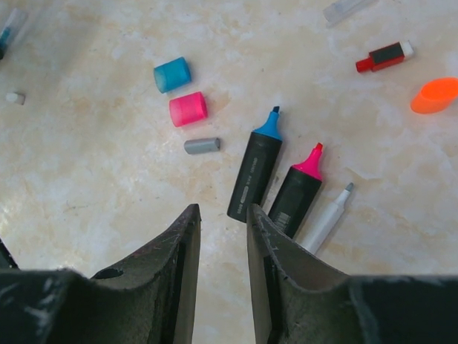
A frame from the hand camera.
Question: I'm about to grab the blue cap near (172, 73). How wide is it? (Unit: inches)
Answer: 0.9 inches

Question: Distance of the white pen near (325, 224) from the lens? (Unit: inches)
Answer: 9.7 inches

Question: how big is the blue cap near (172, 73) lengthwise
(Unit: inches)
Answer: 1.4 inches

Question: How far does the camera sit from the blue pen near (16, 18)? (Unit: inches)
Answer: 15.5 inches

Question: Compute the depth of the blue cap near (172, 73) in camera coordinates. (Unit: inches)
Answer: 11.7 inches

